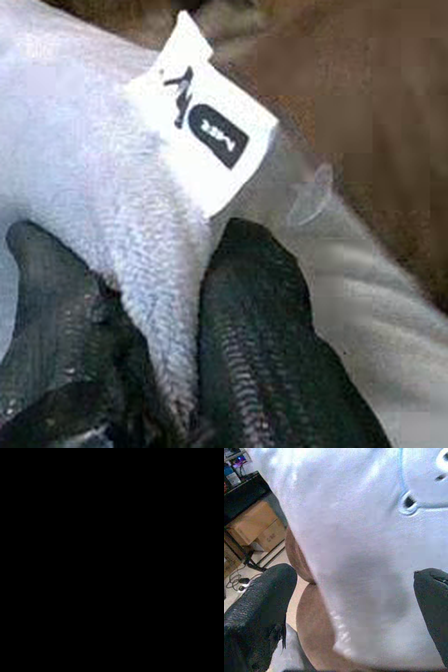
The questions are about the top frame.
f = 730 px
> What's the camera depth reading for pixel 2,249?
About 10.4 centimetres
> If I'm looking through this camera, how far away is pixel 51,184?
About 8.6 centimetres
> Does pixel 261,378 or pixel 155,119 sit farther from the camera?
Pixel 155,119
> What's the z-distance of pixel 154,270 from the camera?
About 7.0 centimetres
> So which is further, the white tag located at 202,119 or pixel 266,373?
The white tag located at 202,119
